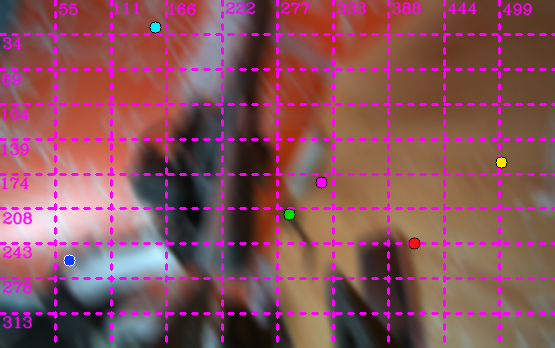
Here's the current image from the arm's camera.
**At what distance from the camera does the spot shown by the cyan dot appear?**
about 64cm

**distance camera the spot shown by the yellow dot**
about 20cm

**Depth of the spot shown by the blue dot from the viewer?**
about 30cm

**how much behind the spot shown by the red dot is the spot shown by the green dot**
about 33cm

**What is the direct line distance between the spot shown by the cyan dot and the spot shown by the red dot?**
about 86cm

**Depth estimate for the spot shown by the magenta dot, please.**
about 53cm

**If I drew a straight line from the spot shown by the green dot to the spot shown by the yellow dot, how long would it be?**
about 44cm

